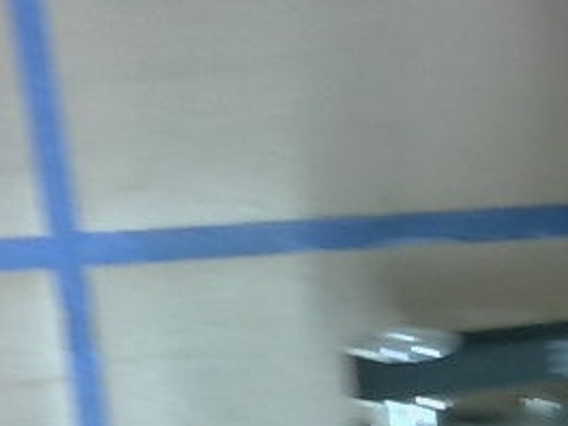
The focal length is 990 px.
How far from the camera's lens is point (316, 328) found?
30.6 cm

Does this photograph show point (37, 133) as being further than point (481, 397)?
Yes

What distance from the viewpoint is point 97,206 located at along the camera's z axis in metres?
0.309

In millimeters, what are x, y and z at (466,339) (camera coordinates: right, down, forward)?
(45, 31, 244)

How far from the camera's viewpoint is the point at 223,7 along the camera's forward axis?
302 millimetres

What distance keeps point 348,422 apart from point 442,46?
0.118 meters

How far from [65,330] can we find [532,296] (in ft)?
0.475

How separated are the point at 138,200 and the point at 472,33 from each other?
111 millimetres

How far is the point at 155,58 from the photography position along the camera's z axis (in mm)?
305

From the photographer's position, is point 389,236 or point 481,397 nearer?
point 481,397

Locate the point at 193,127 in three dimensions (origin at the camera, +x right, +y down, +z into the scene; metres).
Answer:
(-0.026, -0.025, 0.305)

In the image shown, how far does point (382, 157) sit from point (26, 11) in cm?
11.2

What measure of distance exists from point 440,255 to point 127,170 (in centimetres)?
9.8

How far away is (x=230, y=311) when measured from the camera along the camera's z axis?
30.8 centimetres

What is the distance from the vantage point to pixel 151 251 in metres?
0.309

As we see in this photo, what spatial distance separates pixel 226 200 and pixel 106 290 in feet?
0.153

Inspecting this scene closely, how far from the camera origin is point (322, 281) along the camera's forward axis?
0.304 m

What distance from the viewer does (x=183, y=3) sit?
11.92 inches

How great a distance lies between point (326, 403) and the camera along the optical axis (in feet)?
1.007

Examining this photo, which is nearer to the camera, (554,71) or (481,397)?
(481,397)

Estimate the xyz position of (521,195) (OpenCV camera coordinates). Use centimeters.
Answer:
(7.2, -0.5, 29.7)
